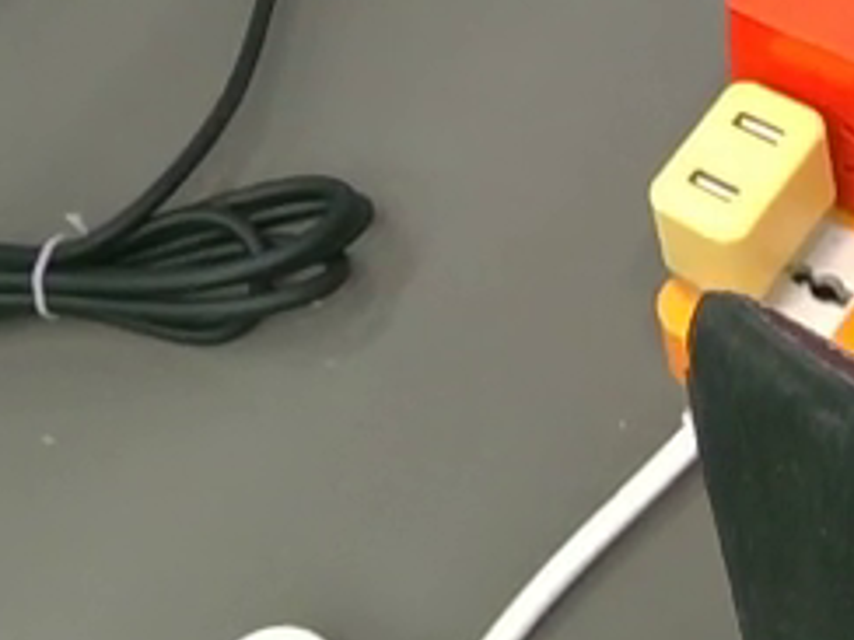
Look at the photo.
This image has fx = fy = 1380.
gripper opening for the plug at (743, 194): 4.9 centimeters
